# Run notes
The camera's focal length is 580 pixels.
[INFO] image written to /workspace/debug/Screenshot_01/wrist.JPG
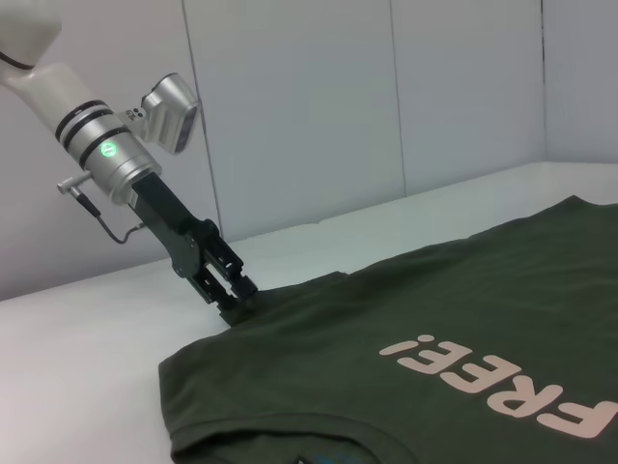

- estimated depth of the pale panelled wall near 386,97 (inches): 42.6
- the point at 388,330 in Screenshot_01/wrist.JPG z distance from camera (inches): 19.9
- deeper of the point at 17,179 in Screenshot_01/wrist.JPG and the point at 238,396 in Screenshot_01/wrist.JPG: point at 17,179 in Screenshot_01/wrist.JPG
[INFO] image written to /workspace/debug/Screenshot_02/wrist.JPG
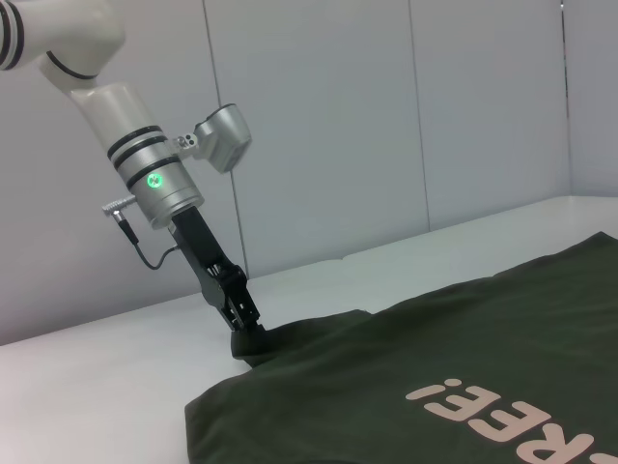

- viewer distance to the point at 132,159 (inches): 22.5
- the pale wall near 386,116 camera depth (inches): 42.0
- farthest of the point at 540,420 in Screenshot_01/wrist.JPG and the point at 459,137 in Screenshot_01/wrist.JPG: point at 459,137 in Screenshot_01/wrist.JPG
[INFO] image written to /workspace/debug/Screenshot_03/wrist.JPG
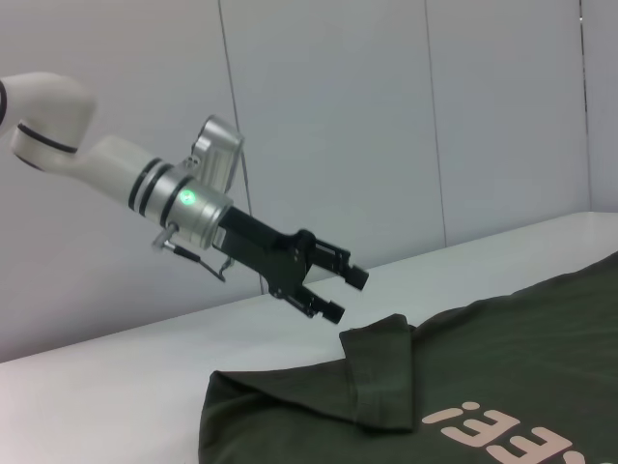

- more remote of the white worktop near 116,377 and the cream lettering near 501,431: white worktop
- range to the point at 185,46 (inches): 34.5
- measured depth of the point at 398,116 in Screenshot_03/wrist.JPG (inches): 41.5
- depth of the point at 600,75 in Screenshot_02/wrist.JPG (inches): 47.2
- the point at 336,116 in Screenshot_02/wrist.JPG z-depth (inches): 40.0
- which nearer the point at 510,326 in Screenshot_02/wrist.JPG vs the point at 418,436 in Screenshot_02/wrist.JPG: point at 418,436 in Screenshot_02/wrist.JPG
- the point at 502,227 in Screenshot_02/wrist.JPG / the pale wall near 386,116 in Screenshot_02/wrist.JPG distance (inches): 11.5
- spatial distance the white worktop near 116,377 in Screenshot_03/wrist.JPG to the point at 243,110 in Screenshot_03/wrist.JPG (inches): 17.9
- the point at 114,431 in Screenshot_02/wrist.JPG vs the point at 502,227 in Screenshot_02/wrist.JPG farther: point at 502,227 in Screenshot_02/wrist.JPG
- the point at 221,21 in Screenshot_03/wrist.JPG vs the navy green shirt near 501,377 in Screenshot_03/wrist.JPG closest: navy green shirt near 501,377 in Screenshot_03/wrist.JPG
